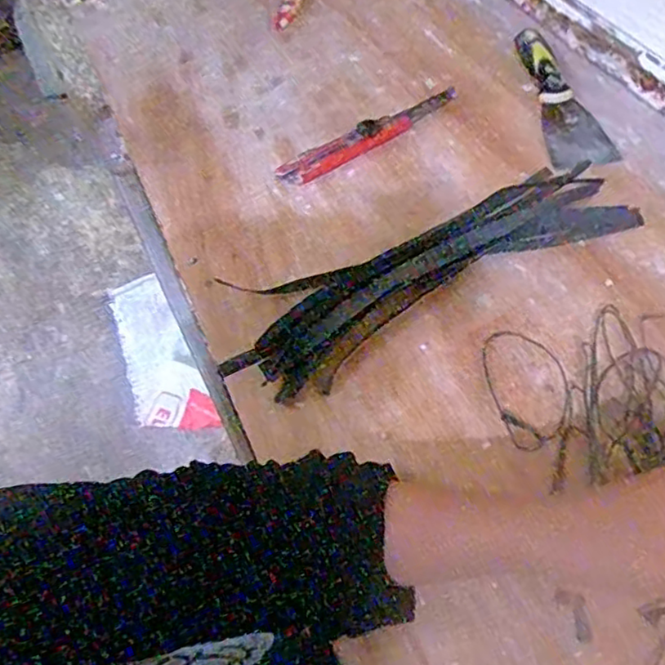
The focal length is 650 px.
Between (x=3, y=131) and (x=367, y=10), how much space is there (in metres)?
1.526

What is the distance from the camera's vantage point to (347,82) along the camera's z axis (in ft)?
2.131

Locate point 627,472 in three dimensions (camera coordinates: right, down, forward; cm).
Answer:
(18.3, 8.7, 40.0)

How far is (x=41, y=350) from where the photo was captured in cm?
147.3

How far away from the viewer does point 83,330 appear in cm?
150.2

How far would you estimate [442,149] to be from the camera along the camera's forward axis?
59.4cm

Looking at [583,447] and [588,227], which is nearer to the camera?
[583,447]

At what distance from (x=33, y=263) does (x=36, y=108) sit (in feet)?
1.873

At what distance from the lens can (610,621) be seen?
355 mm

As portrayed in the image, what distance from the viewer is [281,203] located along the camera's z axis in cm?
56.3

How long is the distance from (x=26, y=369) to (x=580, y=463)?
4.373 feet

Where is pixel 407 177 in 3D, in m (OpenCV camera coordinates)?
(0.067, -0.138, 0.576)

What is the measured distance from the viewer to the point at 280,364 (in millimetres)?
464

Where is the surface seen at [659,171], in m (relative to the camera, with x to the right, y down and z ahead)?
(0.281, -0.138, 0.555)

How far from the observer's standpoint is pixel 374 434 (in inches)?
17.01

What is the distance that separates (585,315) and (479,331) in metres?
0.079

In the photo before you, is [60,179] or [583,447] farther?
[60,179]

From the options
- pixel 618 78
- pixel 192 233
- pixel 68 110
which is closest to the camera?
pixel 192 233

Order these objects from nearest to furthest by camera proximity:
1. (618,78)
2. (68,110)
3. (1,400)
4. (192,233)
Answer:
(192,233) → (618,78) → (1,400) → (68,110)

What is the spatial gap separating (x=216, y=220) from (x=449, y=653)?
14.98 inches

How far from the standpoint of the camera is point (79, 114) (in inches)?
74.52

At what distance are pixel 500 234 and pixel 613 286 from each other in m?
0.093

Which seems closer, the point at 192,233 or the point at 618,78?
the point at 192,233
